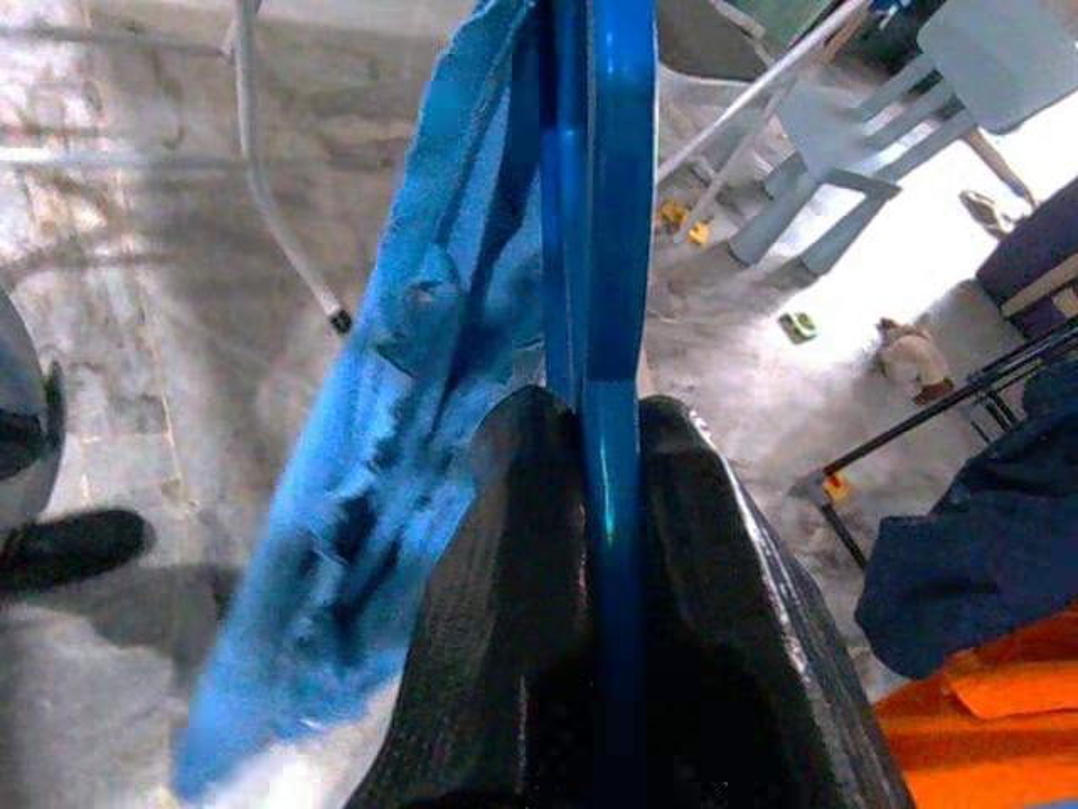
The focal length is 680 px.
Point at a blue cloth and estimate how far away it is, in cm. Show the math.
Position in the image: (964, 573)
Endpoints: (953, 484), (1067, 604)
Apparent size = √((1067 - 953)² + (604 - 484)²) = 166 px
True size ≈ 13.8 cm
Depth = focal length · true size / apparent size = 680 · 13.8 / 166 = 56.5 cm
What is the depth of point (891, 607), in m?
0.580
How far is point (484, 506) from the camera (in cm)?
6.8
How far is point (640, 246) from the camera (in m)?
0.066
